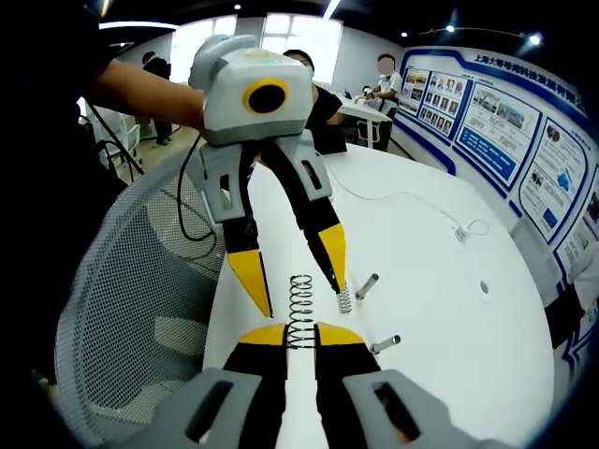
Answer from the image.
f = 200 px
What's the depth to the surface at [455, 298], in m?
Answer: approx. 0.300 m
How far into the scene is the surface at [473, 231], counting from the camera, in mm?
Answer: approx. 491 mm
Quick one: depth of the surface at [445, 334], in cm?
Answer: approx. 24.5 cm
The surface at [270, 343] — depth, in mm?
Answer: approx. 78 mm
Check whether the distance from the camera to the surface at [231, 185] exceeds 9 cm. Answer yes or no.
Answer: yes
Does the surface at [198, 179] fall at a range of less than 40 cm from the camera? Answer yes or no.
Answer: yes
